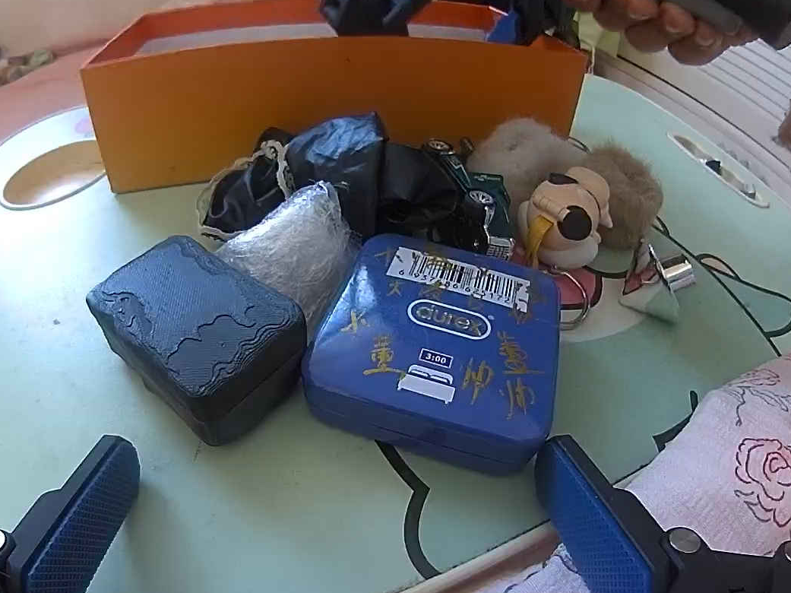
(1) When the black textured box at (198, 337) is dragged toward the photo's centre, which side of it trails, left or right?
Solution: Left.
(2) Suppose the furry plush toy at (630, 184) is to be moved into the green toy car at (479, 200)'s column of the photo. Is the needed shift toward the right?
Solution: No.
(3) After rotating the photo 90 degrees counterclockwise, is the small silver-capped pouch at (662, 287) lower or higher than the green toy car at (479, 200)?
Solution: Higher.
